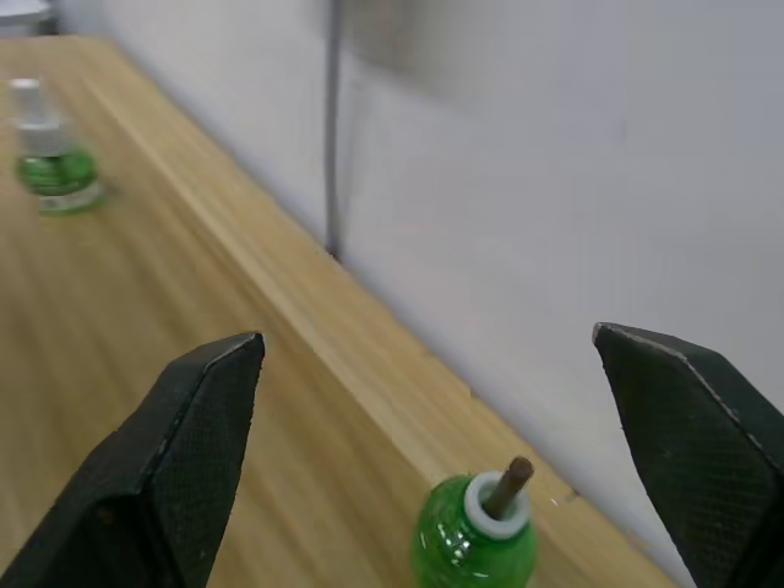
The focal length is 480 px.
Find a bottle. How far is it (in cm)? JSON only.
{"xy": [474, 538], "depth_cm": 15.5}
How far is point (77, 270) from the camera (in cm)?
28.4
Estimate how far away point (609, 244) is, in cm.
18.7
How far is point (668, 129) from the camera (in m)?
0.156
